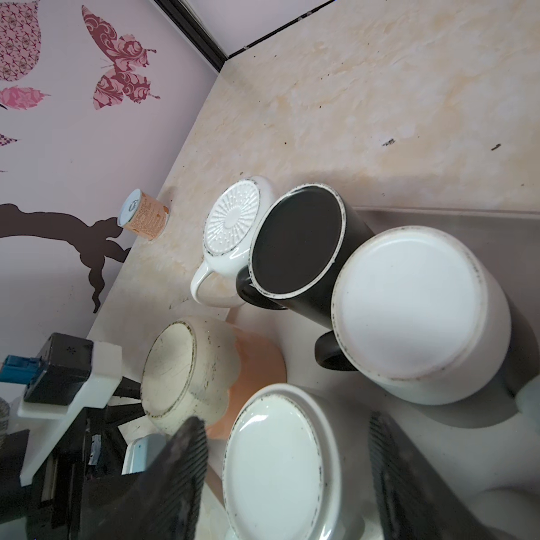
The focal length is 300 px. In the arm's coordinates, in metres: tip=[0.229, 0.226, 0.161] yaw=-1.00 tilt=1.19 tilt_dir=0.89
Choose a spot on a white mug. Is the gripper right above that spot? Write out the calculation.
White mug: at (272, 467)
Spot straight below the gripper: (426, 454)
Error right in the image ≈ -0.058 m
Error up in the image ≈ -0.007 m
Image right, in the arm's axes = (cos(yaw), sin(yaw)) = (cos(-1.00), sin(-1.00)) = (0.540, -0.841)
Image up, in the arm's axes = (-sin(yaw), cos(yaw)) = (0.841, 0.540)
Move = error right × image right + error up × image up = -0.058 × (0.540, -0.841) + (-0.007) × (0.841, 0.540) = (-0.037, 0.045) m
Goal = tip + move = (0.229, 0.226) + (-0.037, 0.045) = (0.192, 0.271) m
Length of the move = √((-0.037)² + 0.045²) = 0.058 m
Lined up (within 0.02 m)? 0.058 ≥ 0.02, so no
